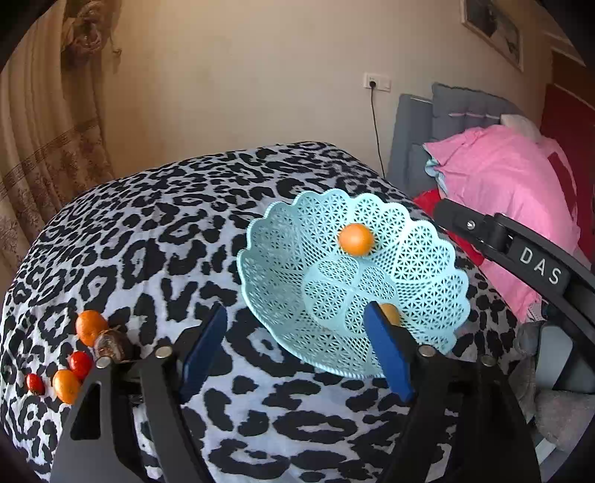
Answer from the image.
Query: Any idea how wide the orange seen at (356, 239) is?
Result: 3.9 centimetres
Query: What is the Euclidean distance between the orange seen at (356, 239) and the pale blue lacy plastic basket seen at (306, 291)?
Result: 7.7 centimetres
